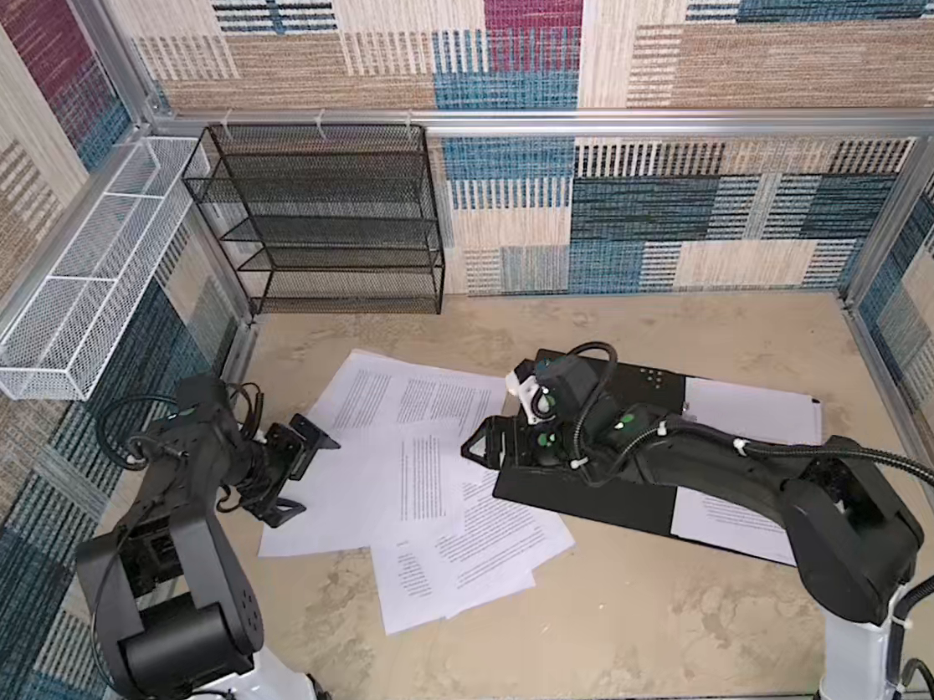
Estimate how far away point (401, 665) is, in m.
0.830
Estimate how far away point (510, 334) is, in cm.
117.7
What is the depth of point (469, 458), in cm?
83.8
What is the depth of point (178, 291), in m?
1.050
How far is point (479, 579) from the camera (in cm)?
88.9
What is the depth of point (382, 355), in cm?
114.6
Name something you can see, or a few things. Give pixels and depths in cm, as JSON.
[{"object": "white wire mesh tray", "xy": [157, 184], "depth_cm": 91.5}, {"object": "black wire mesh file rack", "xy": [312, 217], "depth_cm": 112.3}]
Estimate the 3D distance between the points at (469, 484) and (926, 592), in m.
0.623
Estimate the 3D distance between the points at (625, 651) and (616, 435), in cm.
33.5
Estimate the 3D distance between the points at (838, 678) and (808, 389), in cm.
56.5
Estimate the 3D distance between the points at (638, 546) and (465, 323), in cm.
52.7
